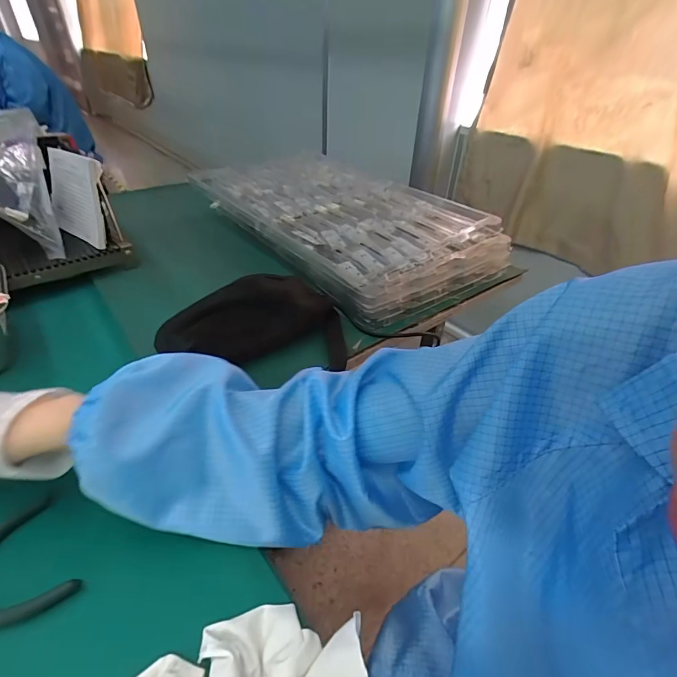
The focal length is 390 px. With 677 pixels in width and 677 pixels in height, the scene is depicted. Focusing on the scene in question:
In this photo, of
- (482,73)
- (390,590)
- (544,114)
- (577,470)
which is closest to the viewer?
(577,470)

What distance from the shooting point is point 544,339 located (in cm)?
23.2

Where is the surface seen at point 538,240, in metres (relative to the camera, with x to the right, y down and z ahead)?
(0.715, -0.351, 1.382)

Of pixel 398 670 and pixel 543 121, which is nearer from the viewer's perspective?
pixel 398 670

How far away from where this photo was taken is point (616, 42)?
3.406ft

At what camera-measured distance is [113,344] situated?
1.704 feet

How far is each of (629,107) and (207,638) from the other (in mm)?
1437

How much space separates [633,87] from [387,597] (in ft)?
4.82

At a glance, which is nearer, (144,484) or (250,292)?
(144,484)

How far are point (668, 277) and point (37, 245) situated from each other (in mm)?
747

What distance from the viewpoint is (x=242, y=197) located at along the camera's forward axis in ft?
2.45

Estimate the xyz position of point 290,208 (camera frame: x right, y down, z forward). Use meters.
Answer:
(-0.089, -0.243, 0.722)

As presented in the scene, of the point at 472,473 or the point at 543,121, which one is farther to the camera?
the point at 543,121

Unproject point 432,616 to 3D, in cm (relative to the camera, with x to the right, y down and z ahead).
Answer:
(9.7, 28.8, 40.1)

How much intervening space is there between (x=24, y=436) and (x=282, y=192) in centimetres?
63.8

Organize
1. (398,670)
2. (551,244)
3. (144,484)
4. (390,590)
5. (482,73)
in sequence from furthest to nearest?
(482,73)
(551,244)
(390,590)
(398,670)
(144,484)

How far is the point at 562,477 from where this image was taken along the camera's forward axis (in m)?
0.24

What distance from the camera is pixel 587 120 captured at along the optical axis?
1.13m

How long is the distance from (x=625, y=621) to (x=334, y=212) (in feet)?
2.13

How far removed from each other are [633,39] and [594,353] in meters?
1.28

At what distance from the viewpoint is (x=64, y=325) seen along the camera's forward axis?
0.52 m

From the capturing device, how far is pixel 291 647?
24.8cm

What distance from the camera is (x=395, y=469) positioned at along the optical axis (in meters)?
0.34
